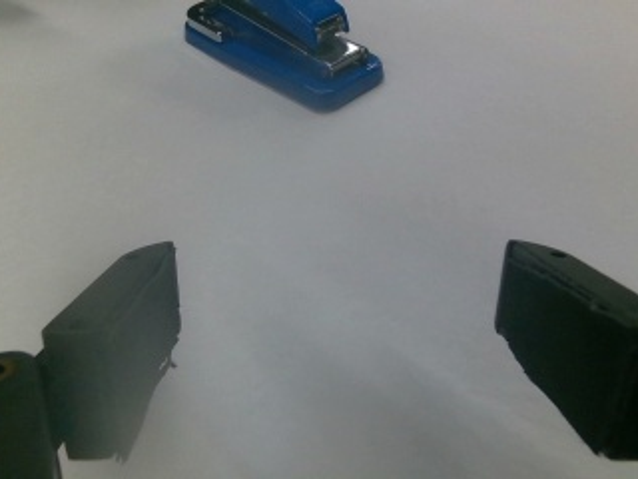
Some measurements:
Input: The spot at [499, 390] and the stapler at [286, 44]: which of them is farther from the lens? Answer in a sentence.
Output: In this photo, of the spot at [499, 390] and the stapler at [286, 44], the more distant one is the stapler at [286, 44].
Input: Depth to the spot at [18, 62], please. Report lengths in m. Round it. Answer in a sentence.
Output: In this image, the depth of the spot at [18, 62] is roughly 0.27 m.
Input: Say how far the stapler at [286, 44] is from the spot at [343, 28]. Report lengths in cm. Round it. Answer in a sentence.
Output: The straight-line distance between the stapler at [286, 44] and the spot at [343, 28] is 3 cm.
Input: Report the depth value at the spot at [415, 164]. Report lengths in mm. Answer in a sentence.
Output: From where the picture was taken, the spot at [415, 164] is about 192 mm away.
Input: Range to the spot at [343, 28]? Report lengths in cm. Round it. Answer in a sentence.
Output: Relative to the camera, the spot at [343, 28] sits at a depth of 22 cm.
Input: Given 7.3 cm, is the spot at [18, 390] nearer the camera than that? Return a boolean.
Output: true
